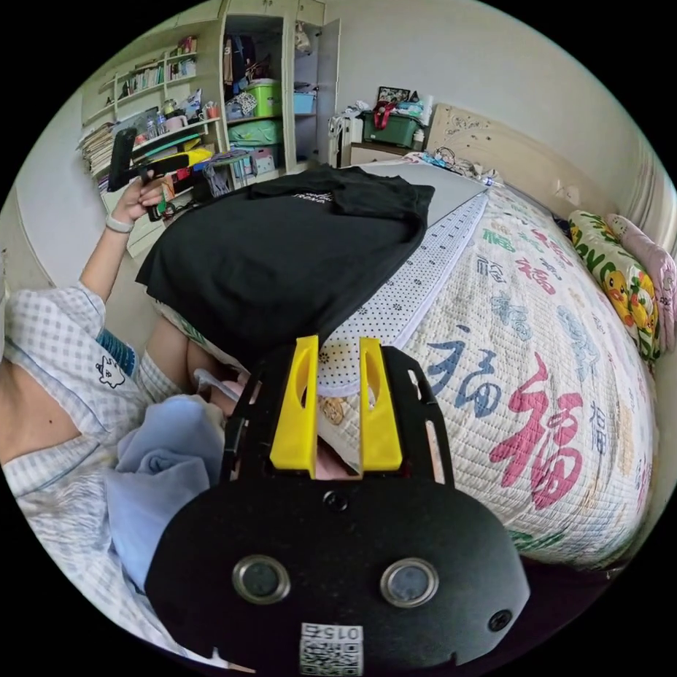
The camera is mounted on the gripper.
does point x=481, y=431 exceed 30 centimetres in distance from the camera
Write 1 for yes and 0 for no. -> 0
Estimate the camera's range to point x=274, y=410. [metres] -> 0.074 metres.
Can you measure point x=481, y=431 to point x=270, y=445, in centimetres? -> 21.1 centimetres.
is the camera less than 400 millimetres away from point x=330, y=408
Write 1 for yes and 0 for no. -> 1
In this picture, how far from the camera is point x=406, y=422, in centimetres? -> 6.9 centimetres.
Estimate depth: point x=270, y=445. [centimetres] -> 6.2 centimetres.
